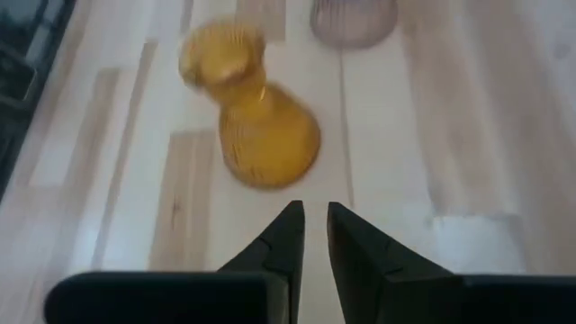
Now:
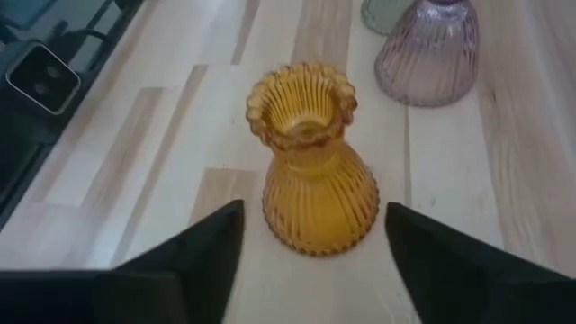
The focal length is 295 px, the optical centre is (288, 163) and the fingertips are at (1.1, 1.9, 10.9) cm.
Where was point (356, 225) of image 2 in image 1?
[300, 159]
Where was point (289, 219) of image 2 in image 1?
[241, 158]
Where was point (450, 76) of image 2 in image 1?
[376, 18]
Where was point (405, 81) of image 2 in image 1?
[338, 29]
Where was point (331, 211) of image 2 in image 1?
[276, 147]
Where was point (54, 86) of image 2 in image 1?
[12, 80]
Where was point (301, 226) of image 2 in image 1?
[254, 163]
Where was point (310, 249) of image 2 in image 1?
[266, 183]
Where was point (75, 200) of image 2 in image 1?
[57, 180]
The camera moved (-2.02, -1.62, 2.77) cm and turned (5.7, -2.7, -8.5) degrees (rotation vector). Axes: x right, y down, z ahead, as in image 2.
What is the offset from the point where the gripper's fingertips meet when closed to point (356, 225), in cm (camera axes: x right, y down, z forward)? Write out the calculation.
Match in image 1: (300, 159)
Lens distortion: small
Without the rotation = (300, 159) rotated by (-5.7, 2.7, 8.5) degrees = (312, 191)
Shift in x = 312 - 356 = -44 px
Pixels from centre = 312 - 288 = 24 px
Depth = (focal length × move right - pixels from centre × move ahead) / shift = (295 × (-2.02) - 24 × 2.77) / (-44) = (-595.9 - 66.48) / (-44) = -662.38 / (-44) = 15.1 cm
Right of the camera = (x - centre x) × depth / focal length = (356 - 288) × 15.1 / 295 = 3.5 cm
Down from the camera = (y - centre y) × depth / focal length = (225 - 163) × 15.1 / 295 = 3.2 cm
From the fingertips = (right, down, depth) - fingertips = (3.5, 3.2, 15.1) - (1.1, 1.9, 10.9) = (2.4, 1.3, 4.2) cm
Between the fingers? no
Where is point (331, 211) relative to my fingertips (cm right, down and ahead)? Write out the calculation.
Match in image 1: (276, 147)
Lens distortion: small
Without the rotation = (276, 147) rotated by (-5.7, 2.7, 8.5) degrees = (290, 176)
Shift in x = 290 - 331 = -41 px
Pixels from centre = 290 - 288 = 2 px
Depth = (focal length × move right - pixels from centre × move ahead) / shift = (295 × (-2.02) - 2 × 2.77) / (-41) = (-595.9 - 5.54) / (-41) = -601.44 / (-41) = 14.7 cm
Right of the camera = (x - centre x) × depth / focal length = (331 - 288) × 14.7 / 295 = 2.1 cm
Down from the camera = (y - centre y) × depth / focal length = (211 - 163) × 14.7 / 295 = 2.4 cm
From the fingertips = (right, down, depth) - fingertips = (2.1, 2.4, 14.7) - (1.1, 1.9, 10.9) = (1.0, 0.5, 3.8) cm
Between the fingers? no
